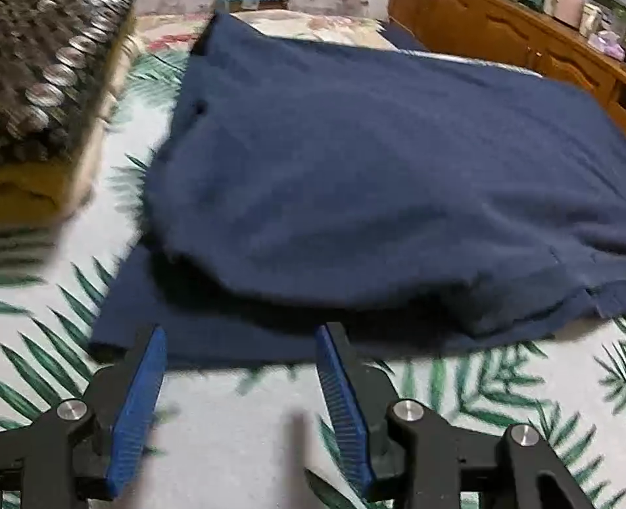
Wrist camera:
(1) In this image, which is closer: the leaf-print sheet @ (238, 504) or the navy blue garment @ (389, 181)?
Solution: The leaf-print sheet.
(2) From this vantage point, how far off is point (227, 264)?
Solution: 15.3 cm.
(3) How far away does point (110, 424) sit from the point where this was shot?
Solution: 7.0 cm.
